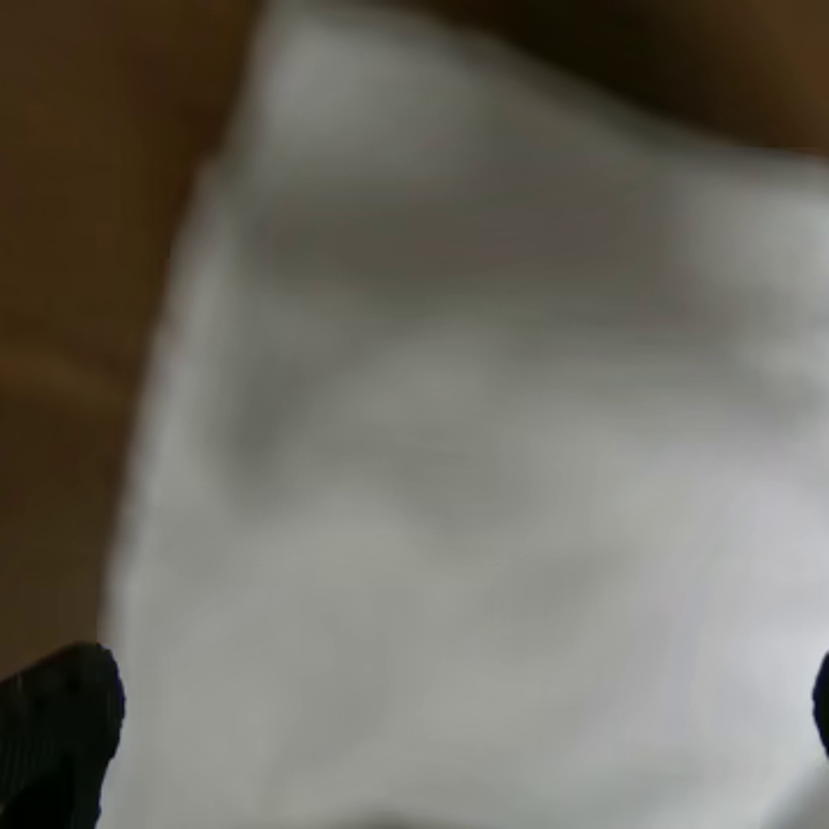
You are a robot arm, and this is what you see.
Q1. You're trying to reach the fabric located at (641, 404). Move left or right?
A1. right

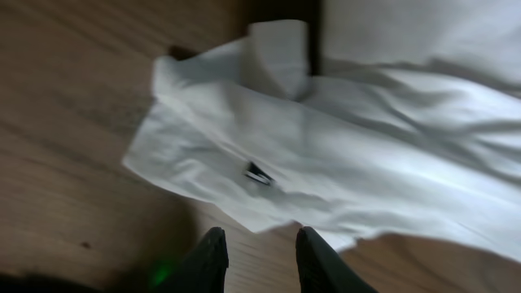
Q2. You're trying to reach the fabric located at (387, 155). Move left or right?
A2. right

